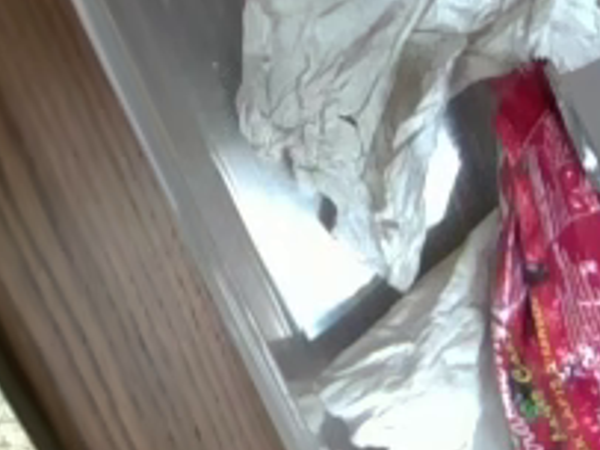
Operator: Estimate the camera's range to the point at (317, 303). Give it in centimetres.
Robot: ~31.6 centimetres
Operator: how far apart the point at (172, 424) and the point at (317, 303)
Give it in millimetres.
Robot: ~62 millimetres
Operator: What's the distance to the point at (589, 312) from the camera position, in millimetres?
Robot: ~288 millimetres
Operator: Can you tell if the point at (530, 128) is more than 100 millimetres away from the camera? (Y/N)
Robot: Y
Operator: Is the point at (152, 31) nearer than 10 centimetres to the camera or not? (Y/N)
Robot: N
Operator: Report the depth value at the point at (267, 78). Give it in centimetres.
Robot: ~28.4 centimetres
